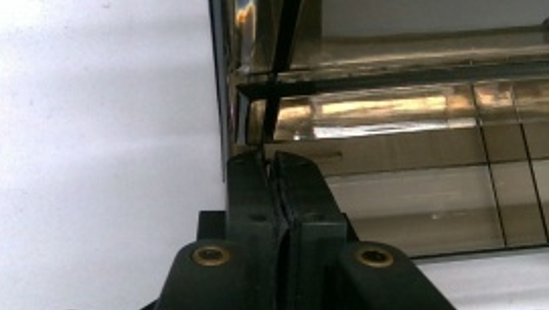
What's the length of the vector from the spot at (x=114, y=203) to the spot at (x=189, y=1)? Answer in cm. roughly 7.2 cm
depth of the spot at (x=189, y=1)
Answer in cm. About 15.0 cm.
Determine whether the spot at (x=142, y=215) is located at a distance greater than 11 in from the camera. No.
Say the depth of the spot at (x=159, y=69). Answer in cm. It's 14.2 cm away.
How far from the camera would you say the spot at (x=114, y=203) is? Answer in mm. 130 mm, roughly.
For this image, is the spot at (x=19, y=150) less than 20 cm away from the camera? Yes.
